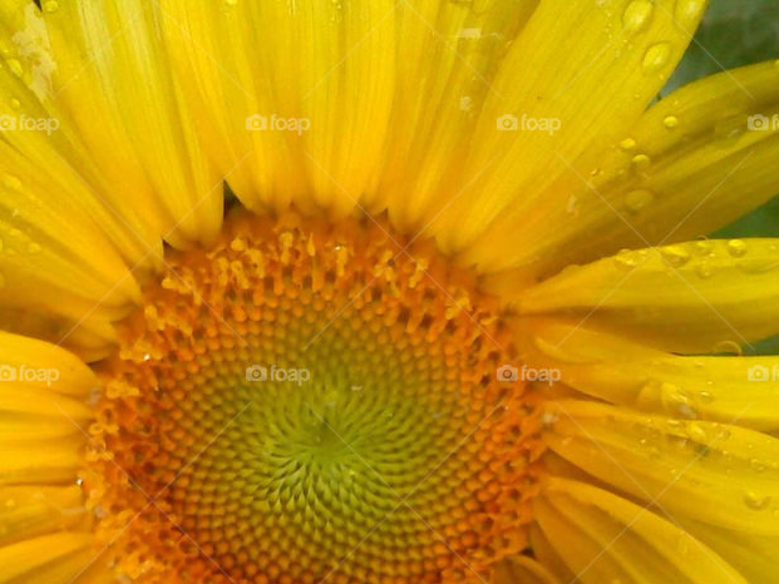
the orange disk floret ring z-depth	9.9 inches
